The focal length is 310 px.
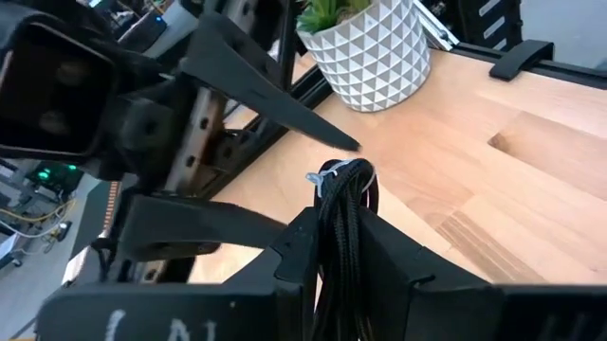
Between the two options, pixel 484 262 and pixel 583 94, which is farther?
pixel 583 94

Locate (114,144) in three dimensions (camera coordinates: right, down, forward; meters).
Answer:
(-0.081, -0.012, 0.128)

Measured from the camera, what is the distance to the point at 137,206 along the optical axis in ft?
0.438

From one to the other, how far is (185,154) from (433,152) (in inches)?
10.17

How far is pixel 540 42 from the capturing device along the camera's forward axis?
324 mm

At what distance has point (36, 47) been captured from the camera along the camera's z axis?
9.8cm

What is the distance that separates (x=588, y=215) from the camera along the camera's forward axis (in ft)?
0.708

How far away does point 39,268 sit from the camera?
3.041m

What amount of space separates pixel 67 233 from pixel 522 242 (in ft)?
13.334

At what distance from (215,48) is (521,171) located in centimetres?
26.2

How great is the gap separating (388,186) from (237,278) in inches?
11.10

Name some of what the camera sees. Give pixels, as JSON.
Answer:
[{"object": "white tie", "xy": [312, 177]}]

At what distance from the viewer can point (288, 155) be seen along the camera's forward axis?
0.454 meters

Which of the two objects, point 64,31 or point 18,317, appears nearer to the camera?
point 64,31

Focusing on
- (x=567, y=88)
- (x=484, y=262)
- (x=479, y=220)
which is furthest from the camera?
(x=567, y=88)

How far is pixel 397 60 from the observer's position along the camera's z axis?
1.156 feet

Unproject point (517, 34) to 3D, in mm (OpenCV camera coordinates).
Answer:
(395, -260, 569)

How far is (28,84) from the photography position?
0.322 feet
